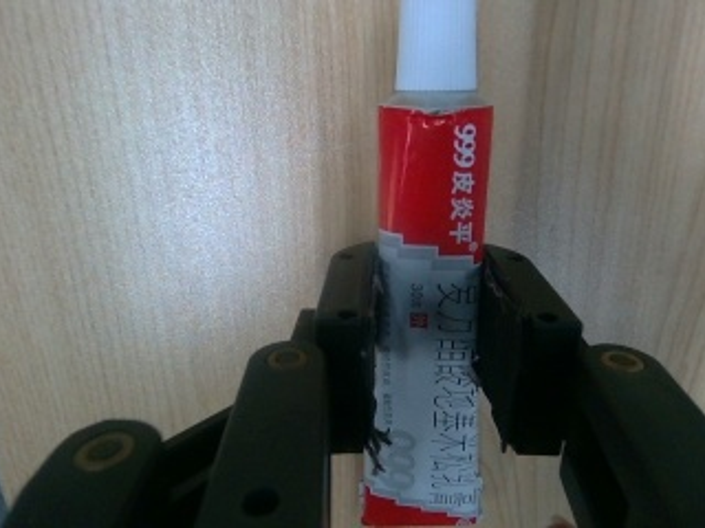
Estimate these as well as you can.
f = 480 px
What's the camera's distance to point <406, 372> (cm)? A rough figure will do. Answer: 9 cm
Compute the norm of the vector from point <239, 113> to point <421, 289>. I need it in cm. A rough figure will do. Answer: 5 cm
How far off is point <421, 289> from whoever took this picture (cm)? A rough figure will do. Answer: 9 cm
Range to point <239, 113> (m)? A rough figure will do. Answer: 0.10 m
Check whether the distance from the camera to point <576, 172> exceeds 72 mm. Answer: yep
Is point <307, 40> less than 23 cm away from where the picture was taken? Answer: yep
